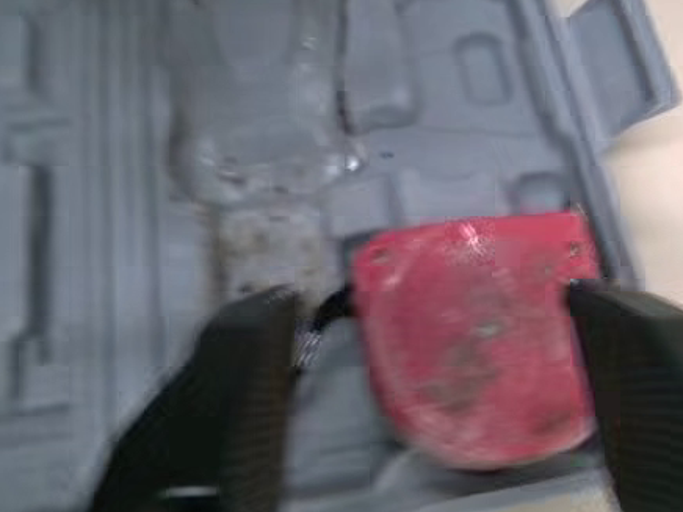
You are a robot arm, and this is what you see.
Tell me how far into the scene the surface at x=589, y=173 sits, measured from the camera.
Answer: Around 16.9 cm.
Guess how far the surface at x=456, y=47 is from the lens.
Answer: Around 18.7 cm.
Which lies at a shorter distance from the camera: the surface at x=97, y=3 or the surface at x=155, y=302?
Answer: The surface at x=155, y=302.
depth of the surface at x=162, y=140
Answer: Around 17.7 cm.
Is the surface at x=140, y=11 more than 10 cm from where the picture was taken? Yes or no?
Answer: Yes.
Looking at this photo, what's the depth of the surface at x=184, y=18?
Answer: Around 19.5 cm.
